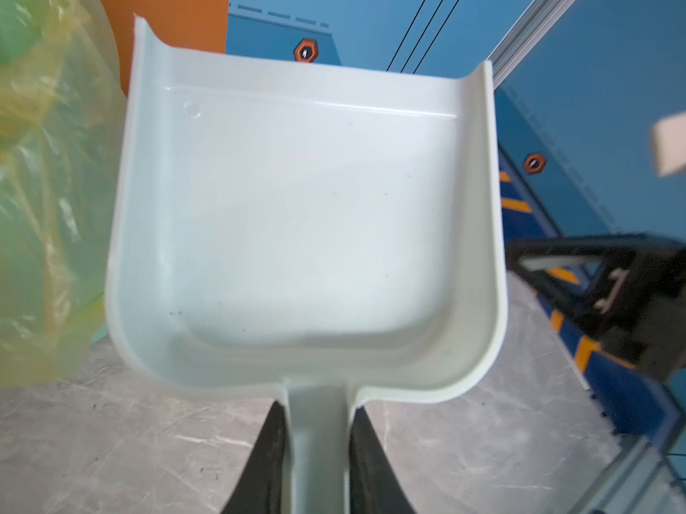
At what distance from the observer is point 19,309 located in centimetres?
10.8

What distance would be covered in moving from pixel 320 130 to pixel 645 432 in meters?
0.83

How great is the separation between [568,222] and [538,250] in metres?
0.51

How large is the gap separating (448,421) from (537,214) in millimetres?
484

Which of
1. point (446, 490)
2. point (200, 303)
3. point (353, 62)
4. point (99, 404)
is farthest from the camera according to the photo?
point (353, 62)

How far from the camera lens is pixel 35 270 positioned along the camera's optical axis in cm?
10.1

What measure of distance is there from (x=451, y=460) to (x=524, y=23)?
76.4 cm

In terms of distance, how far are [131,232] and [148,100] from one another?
1.83 inches

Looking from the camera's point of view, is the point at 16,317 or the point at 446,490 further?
the point at 446,490

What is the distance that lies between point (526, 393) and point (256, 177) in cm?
58.3

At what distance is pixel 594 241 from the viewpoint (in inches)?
8.62

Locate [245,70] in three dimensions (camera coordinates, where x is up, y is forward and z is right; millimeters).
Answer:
(69, 110, -39)

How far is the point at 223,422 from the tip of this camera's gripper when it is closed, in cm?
27.6

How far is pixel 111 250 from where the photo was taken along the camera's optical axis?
0.08 m

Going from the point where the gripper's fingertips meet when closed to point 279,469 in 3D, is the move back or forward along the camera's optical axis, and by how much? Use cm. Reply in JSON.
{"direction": "back", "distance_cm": 1.7}

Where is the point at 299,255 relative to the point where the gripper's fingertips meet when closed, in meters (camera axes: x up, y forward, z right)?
(0.050, 0.018, -0.008)

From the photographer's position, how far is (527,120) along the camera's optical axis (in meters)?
0.67

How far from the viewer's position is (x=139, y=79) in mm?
94

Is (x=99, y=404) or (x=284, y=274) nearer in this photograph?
(x=284, y=274)

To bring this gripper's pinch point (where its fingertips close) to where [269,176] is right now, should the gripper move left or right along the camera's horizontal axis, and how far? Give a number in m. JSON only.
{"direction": "left", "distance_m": 0.020}

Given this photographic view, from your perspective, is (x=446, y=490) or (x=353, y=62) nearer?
(x=446, y=490)

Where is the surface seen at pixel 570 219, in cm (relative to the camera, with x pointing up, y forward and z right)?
(7.1, 63.4, 46.0)

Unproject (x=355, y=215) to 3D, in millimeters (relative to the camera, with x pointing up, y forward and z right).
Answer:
(16, 117, 4)

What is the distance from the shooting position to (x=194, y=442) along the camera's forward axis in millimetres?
292

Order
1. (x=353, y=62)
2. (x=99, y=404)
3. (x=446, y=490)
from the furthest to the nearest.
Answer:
(x=353, y=62) > (x=446, y=490) > (x=99, y=404)

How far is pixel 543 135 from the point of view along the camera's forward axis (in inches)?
25.48

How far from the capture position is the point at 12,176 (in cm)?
9.2
